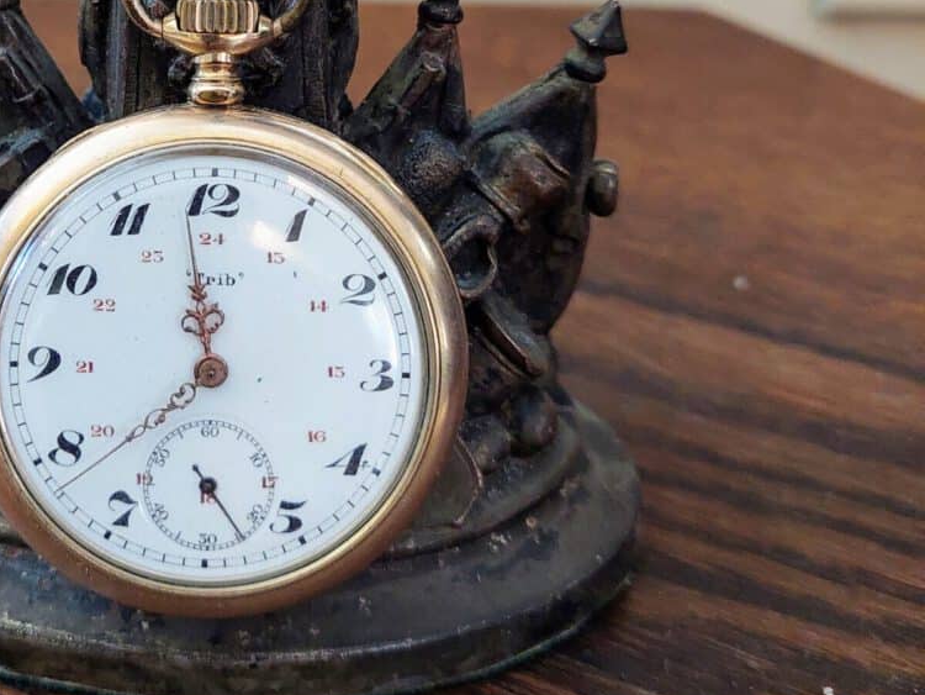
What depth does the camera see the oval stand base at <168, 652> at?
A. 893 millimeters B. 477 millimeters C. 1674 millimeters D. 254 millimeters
D

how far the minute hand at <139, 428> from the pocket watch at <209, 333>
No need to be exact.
12 millimeters

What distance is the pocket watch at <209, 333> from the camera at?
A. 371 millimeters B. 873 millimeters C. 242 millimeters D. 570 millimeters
C

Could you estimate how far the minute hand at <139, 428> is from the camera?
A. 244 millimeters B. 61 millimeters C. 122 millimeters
A

